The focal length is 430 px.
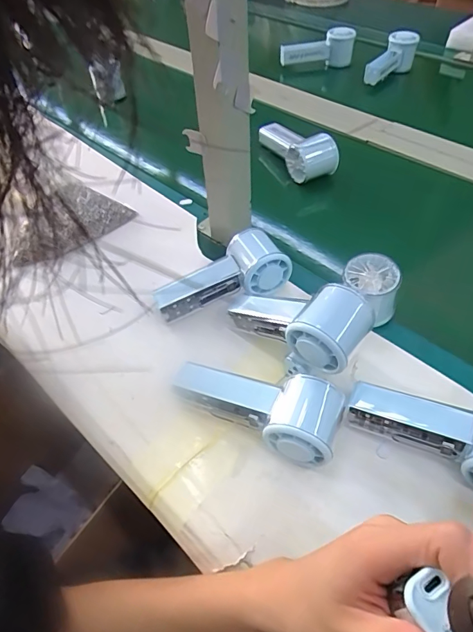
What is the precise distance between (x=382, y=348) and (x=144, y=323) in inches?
9.97

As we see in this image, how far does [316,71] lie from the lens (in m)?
0.89

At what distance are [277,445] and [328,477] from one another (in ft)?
0.17

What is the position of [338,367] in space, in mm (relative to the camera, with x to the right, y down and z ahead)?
(84, 43, 358)

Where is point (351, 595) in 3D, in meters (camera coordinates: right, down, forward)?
(0.055, 0.134, 0.209)

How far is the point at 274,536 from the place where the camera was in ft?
1.09

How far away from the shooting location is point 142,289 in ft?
1.67

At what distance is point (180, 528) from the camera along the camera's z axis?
0.35 metres

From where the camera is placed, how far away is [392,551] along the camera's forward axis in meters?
0.20

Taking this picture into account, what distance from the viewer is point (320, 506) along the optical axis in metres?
0.35

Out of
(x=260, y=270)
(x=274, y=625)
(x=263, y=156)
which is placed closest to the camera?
(x=274, y=625)

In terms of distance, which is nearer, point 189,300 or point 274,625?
point 274,625

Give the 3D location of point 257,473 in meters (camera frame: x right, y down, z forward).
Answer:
(0.018, 0.135, 0.372)

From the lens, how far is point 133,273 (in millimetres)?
528

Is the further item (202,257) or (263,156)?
(263,156)

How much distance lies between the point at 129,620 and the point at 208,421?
15.9 cm

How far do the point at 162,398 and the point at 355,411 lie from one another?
0.18 m

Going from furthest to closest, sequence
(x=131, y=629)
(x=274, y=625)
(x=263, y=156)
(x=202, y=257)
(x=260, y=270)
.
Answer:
(x=263, y=156)
(x=202, y=257)
(x=260, y=270)
(x=131, y=629)
(x=274, y=625)

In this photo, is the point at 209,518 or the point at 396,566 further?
the point at 209,518

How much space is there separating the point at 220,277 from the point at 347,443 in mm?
212

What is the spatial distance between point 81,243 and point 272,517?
15.24 inches

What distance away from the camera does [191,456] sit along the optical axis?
37.8 cm

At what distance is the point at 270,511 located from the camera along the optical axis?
1.143 feet
